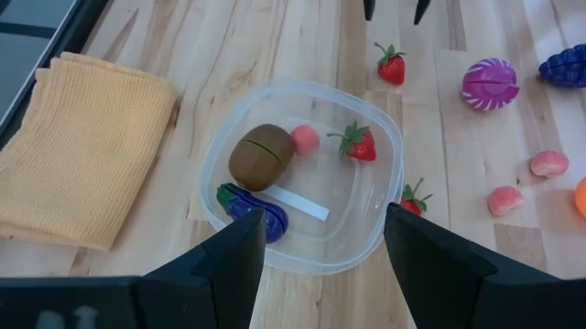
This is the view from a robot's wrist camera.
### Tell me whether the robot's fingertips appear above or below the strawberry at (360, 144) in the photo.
The robot's fingertips appear below the strawberry at (360, 144) in the photo.

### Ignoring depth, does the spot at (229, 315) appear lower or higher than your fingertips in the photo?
In the photo, the spot at (229, 315) appears lower than the fingertips.

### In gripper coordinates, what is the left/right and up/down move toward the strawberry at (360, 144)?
Move the gripper 52 millimetres right and 22 millimetres down.

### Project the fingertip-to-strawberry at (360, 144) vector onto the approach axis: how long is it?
About 183 millimetres, forward only.

